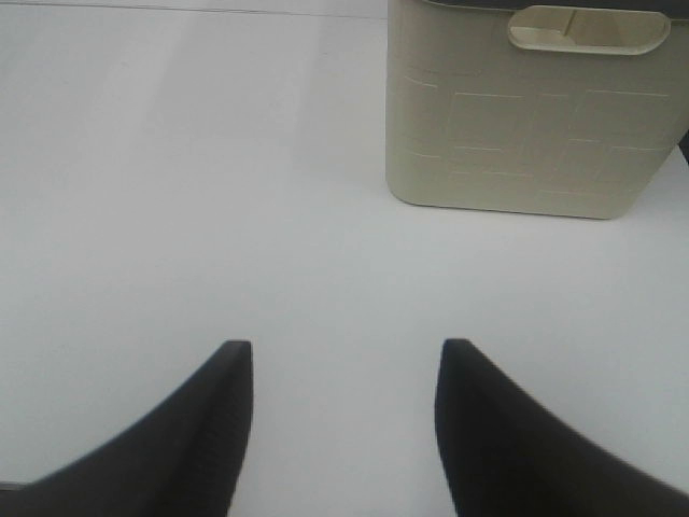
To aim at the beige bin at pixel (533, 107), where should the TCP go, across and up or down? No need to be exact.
right 125 mm; up 28 mm
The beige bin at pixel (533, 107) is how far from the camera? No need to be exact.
around 345 mm
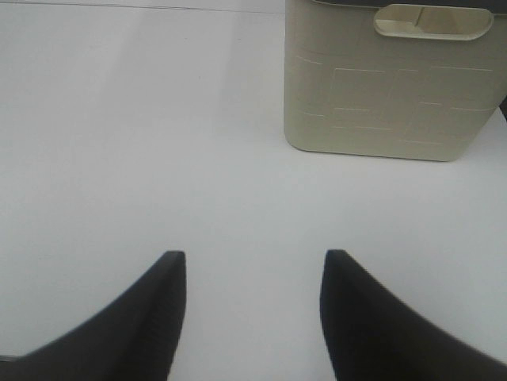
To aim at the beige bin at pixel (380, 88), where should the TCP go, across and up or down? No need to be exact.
right 118 mm; up 19 mm
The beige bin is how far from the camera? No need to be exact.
around 354 mm
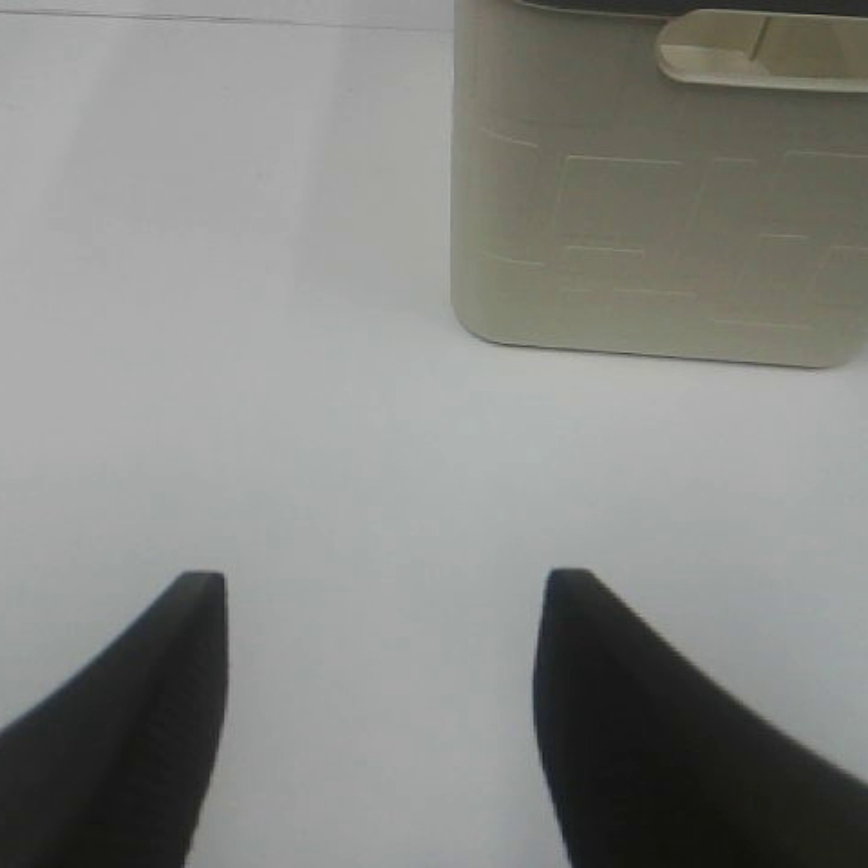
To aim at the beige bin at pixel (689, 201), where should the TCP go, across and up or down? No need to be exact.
right 125 mm; up 19 mm
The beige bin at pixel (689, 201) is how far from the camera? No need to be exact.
around 353 mm
